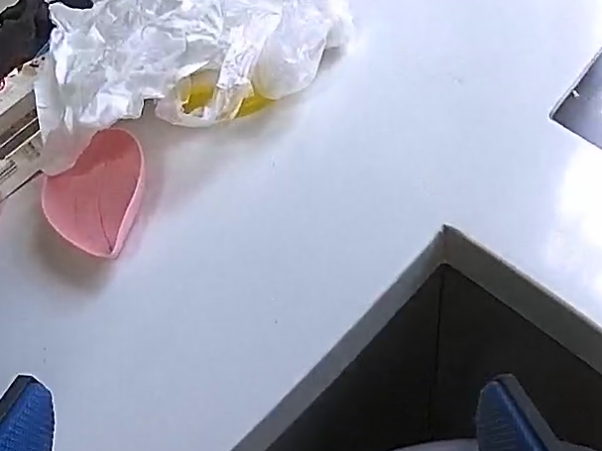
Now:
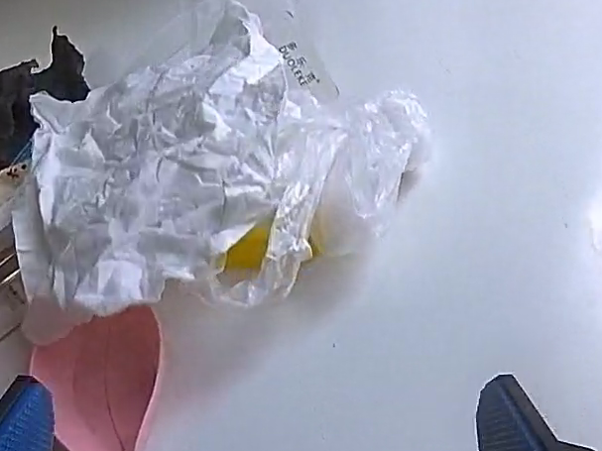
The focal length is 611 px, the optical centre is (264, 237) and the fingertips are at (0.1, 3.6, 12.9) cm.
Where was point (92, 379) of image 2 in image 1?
[89, 202]
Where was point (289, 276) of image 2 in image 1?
[235, 103]
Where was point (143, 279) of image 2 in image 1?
[129, 103]
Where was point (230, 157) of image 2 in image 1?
[192, 20]
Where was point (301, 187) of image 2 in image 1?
[244, 42]
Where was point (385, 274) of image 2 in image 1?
[315, 114]
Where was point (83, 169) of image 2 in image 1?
[88, 49]
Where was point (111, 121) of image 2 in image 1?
[110, 16]
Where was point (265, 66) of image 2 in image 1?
out of view
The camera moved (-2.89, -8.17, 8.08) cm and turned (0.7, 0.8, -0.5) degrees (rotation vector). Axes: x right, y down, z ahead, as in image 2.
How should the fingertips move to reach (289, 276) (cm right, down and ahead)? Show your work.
Match in image 1: (235, 103)
Lens distortion: small
With the camera's turn undone = (235, 103) rotated by (-0.7, -0.8, 0.5) degrees = (228, 110)
Parallax in y = 110 - 276 = -166 px
Pixels from centre = 110 - 237 = -127 px
Depth = (focal length * move down - pixels from centre * move ahead) / parallax = (611 * (-8.17) - (-127) * 8.08) / (-166) = (-4991.87 - (-1026.16)) / (-166) = -3965.71 / (-166) = 23.9 cm
Right of the camera = (x - centre x) * depth / focal length = (289 - 264) * 23.9 / 611 = 1.0 cm
Down from the camera = (y - centre y) * depth / focal length = (276 - 237) * 23.9 / 611 = 1.5 cm
From the fingertips = (right, down, depth) - fingertips = (1.0, 1.5, 23.9) - (0.1, 3.6, 12.9) = (0.9, -2.1, 11.0) cm
Between the fingers? no
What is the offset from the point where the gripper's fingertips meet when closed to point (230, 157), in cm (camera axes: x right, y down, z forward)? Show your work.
Match in image 1: (192, 20)
Lens distortion: too large to triangulate
Depth by eye ≈ 22.7 cm
Right of the camera = (x - centre x) * depth / focal length = (230 - 264) * 22.7 / 611 = -1.3 cm
Down from the camera = (y - centre y) * depth / focal length = (157 - 237) * 22.7 / 611 = -3.0 cm
From the fingertips = (right, down, depth) - fingertips = (-1.3, -3.0, 22.7) - (0.1, 3.6, 12.9) = (-1.4, -6.6, 9.8) cm
Between the fingers? no
